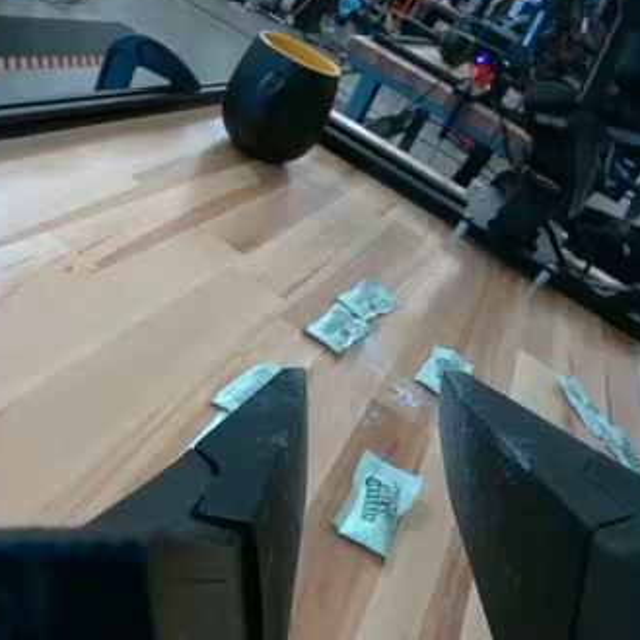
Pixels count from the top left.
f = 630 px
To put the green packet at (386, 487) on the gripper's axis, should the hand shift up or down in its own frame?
down
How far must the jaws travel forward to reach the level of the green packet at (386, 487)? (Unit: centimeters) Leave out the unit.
18.1
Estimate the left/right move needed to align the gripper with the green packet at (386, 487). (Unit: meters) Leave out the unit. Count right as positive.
0.022
